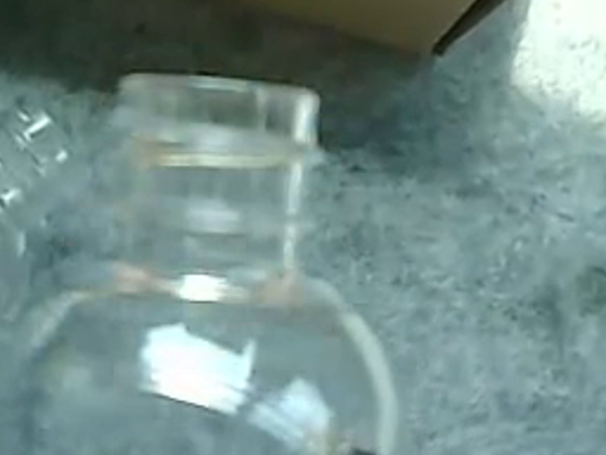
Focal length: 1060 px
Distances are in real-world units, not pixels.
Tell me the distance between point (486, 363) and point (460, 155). approx. 40 mm
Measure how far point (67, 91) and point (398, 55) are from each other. approx. 63 mm
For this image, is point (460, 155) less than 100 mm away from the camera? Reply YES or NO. NO
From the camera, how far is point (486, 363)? approx. 199 mm
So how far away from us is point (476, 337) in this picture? approx. 200 mm
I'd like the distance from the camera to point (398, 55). approx. 208 mm
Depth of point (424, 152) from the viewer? approx. 205 mm
